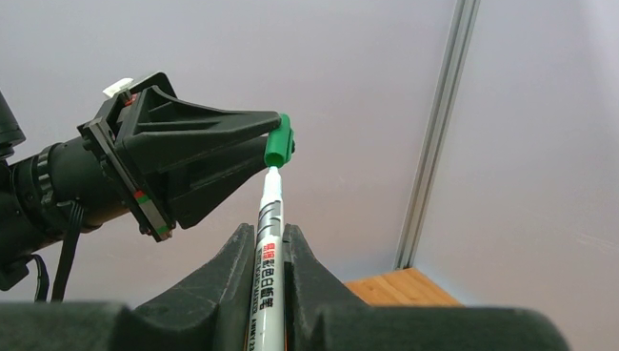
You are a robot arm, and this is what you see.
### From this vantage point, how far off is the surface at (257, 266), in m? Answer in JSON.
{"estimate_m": 0.122}

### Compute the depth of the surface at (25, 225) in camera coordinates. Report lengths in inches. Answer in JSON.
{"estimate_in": 9.1}

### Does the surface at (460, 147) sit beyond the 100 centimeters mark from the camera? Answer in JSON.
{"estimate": false}

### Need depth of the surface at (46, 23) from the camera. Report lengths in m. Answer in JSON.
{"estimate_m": 0.497}

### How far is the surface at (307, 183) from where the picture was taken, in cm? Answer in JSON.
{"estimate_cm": 78.5}

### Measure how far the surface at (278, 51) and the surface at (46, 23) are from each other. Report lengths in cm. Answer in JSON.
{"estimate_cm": 32.7}

